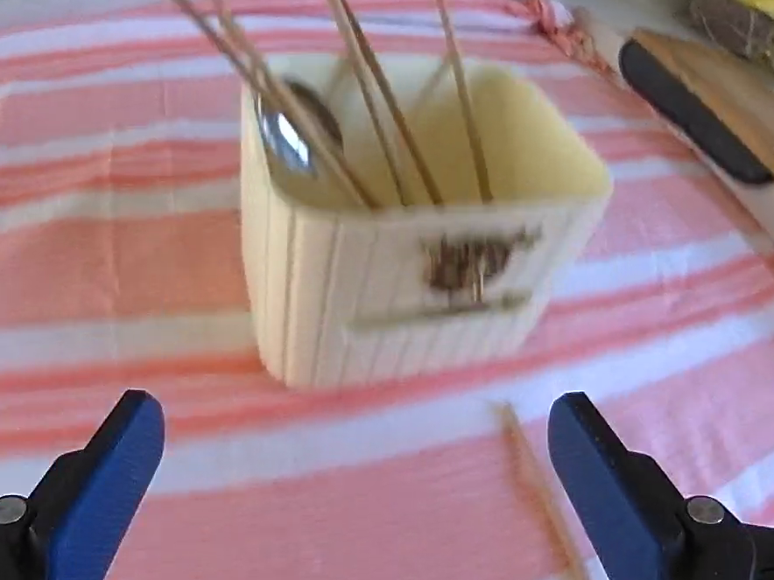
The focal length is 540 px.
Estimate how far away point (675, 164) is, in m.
0.485
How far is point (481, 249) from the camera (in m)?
0.215
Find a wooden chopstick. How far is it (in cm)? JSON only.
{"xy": [456, 61], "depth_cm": 29.0}
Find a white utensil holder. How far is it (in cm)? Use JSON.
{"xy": [398, 290], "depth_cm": 22.3}
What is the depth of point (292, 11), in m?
0.554
